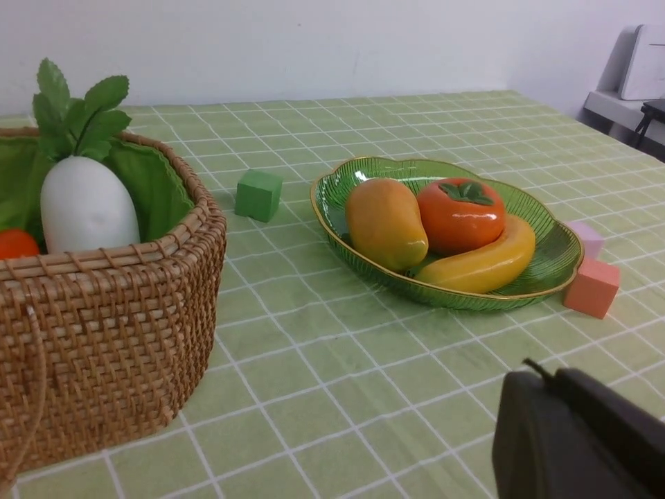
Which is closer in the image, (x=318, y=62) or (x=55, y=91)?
(x=55, y=91)

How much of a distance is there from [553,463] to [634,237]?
2.214 feet

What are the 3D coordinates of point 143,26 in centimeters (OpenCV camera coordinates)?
(-21.9, -25.8, 72.0)

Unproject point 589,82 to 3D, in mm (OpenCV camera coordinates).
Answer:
(483, -314, 1214)

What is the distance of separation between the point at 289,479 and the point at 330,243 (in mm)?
256

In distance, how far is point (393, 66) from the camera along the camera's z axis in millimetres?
940

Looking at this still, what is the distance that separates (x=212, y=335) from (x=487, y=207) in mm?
283

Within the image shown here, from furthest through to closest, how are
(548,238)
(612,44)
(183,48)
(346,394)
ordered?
(612,44) > (183,48) > (548,238) > (346,394)

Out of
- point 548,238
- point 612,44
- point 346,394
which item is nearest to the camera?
point 346,394

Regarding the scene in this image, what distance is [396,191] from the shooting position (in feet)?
1.792

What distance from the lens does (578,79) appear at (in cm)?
119.1

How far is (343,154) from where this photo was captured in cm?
75.2

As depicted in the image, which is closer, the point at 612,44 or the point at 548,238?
the point at 548,238

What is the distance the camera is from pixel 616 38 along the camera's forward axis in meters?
1.177

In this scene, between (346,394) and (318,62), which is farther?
(318,62)

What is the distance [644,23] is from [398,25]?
57.3 centimetres

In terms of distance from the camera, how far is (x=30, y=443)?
0.302 metres

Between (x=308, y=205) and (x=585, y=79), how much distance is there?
0.807m

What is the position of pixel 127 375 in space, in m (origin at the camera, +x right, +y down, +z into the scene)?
(-0.106, 0.065, 0.318)

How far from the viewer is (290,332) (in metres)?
0.461

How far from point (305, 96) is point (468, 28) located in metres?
0.287

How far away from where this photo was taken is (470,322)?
1.656ft

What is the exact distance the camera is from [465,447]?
0.398 m
